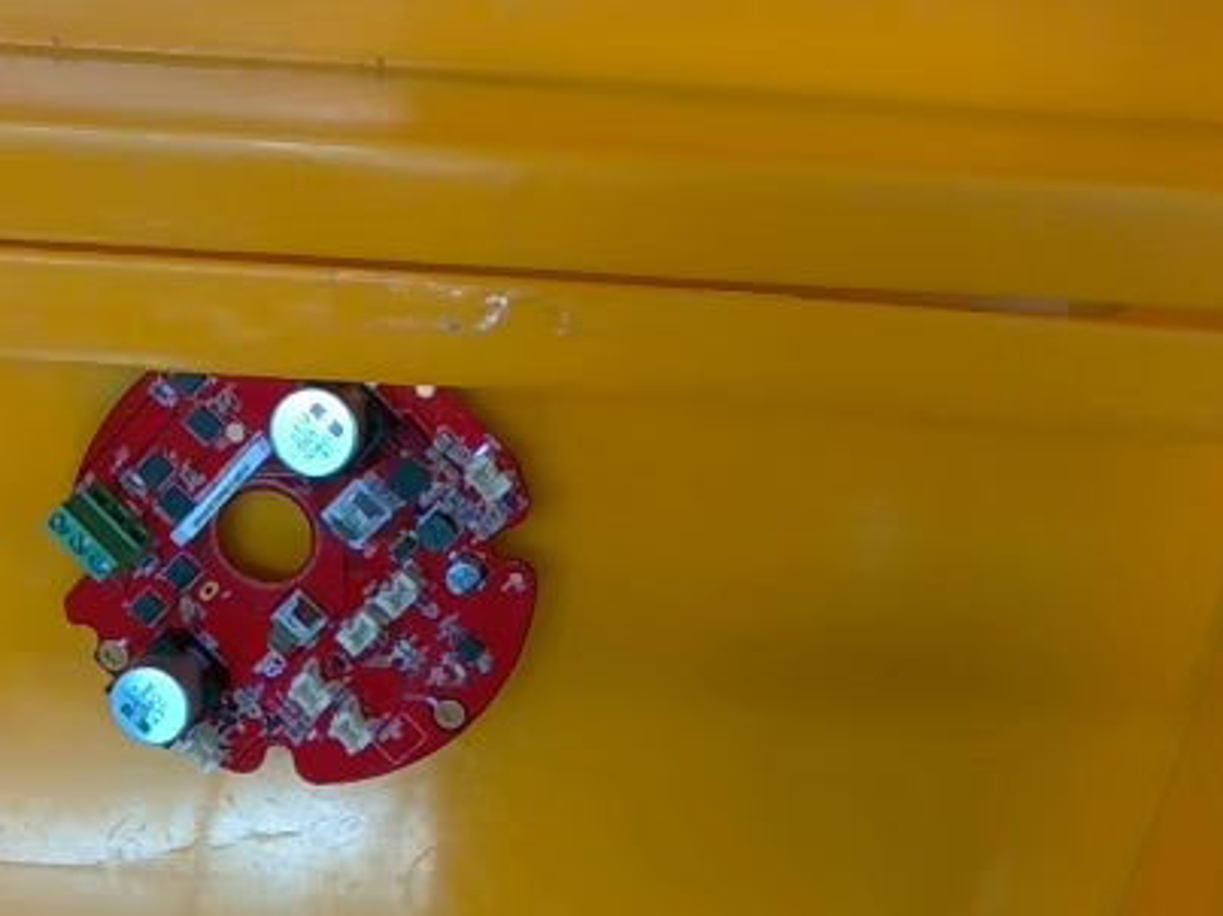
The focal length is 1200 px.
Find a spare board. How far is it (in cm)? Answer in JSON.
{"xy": [308, 574], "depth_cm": 23.1}
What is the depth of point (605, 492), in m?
0.234
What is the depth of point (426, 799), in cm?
26.5
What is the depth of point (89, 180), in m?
0.149
